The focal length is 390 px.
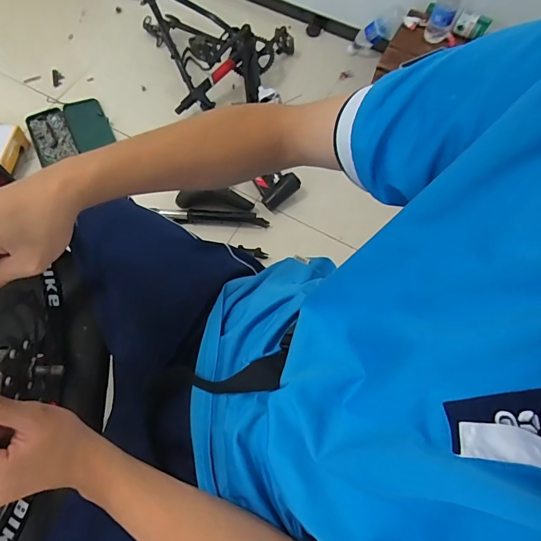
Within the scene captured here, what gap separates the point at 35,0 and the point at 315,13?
3.331ft

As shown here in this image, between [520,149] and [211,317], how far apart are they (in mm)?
358

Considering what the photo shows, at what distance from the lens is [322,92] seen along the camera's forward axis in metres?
1.456

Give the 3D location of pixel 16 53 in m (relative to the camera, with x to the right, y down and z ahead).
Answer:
(-0.881, -0.749, 1.318)

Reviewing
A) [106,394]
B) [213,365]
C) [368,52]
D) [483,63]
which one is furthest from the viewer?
[368,52]

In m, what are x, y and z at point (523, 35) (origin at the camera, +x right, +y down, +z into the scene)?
(0.144, -0.134, 0.233)

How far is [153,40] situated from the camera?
56.69 inches

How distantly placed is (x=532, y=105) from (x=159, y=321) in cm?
48.3

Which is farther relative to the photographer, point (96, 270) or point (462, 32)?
point (462, 32)

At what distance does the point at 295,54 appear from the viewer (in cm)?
147.7

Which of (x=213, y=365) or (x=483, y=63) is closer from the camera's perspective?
(x=483, y=63)

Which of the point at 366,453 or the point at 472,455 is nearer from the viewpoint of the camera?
the point at 472,455

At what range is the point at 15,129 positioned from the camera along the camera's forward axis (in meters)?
1.139

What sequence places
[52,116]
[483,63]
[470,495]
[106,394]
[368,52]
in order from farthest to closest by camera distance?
1. [368,52]
2. [52,116]
3. [106,394]
4. [483,63]
5. [470,495]

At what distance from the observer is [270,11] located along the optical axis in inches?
60.73

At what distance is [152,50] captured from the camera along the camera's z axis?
1.452 metres

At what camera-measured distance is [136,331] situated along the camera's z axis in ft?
1.794

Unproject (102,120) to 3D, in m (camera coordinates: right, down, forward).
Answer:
(-0.562, -0.498, 1.280)

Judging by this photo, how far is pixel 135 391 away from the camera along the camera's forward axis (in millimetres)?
511

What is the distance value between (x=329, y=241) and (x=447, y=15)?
758 millimetres

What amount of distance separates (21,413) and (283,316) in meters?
0.258

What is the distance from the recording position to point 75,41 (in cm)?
143.9

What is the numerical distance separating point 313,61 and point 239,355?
139.4 centimetres
